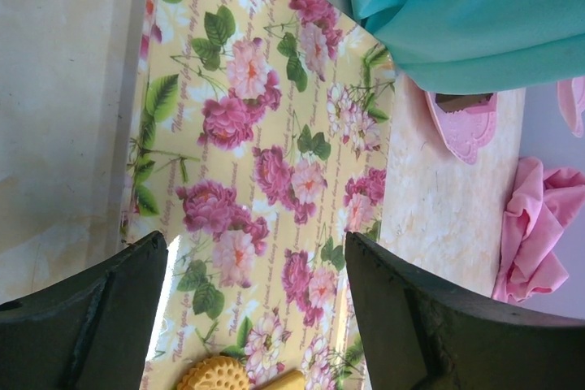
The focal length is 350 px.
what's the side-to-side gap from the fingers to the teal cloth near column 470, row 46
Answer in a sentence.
The sideways correction needed to align the end effector with the teal cloth near column 470, row 46 is 12.6 centimetres to the right.
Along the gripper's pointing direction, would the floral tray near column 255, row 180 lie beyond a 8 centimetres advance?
No
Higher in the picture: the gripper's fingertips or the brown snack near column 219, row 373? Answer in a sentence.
In the picture, the gripper's fingertips appear higher than the brown snack near column 219, row 373.
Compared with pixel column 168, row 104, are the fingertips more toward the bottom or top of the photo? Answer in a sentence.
The fingertips are nearer the bottom of the photo than pixel column 168, row 104.
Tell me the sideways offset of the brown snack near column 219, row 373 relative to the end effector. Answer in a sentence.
The lateral move that lines the hand up with the brown snack near column 219, row 373 is 1.9 centimetres to the left.
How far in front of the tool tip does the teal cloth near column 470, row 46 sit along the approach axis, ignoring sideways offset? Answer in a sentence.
Depth-wise, along the approach, the teal cloth near column 470, row 46 lies in front of the fingers by 11.6 centimetres.
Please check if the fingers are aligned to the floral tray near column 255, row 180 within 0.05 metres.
Yes
